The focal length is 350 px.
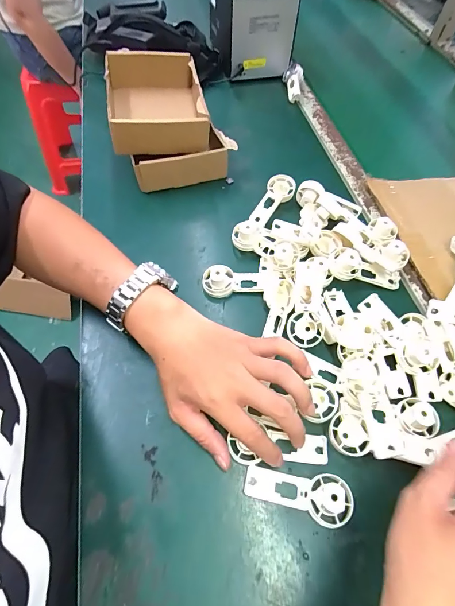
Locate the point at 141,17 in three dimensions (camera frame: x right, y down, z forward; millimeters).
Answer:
(-159, -526, 610)

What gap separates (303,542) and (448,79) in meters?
1.026

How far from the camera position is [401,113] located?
0.810 metres

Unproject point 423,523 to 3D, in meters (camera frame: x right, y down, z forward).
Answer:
(0.123, 0.138, 0.223)

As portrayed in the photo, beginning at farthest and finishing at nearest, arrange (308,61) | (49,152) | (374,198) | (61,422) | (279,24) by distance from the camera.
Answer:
(49,152)
(308,61)
(279,24)
(374,198)
(61,422)

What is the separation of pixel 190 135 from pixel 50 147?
1141mm

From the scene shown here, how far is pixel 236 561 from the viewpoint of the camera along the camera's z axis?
0.982ft

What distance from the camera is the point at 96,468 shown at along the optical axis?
12.99 inches

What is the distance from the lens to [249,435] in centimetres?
29.2

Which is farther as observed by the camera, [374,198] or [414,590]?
[374,198]

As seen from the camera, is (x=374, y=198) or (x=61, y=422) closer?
(x=61, y=422)

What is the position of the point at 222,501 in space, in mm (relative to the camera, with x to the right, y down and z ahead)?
(-4, 176, 320)

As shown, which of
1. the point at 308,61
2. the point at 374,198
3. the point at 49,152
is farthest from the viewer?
the point at 49,152

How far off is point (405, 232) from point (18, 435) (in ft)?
1.631

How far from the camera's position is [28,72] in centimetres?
106.8

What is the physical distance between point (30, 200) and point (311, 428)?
14.55 inches

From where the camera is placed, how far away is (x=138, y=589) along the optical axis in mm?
290

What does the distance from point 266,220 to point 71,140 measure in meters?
1.506

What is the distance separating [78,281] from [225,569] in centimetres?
29.0

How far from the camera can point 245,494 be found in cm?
32.0

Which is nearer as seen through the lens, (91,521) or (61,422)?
(91,521)

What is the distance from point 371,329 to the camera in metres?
0.358

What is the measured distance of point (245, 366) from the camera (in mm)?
308
